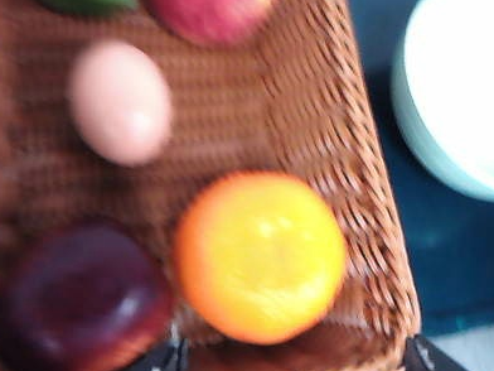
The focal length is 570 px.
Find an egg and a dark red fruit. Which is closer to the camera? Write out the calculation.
Egg: at (121, 104), depth ≈ 25.7 cm
Dark red fruit: at (85, 304), depth ≈ 21.0 cm
Depths: 21.0 < 25.7
Answer: dark red fruit
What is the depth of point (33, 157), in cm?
27.5
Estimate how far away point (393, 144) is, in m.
0.365
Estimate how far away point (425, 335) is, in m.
0.333
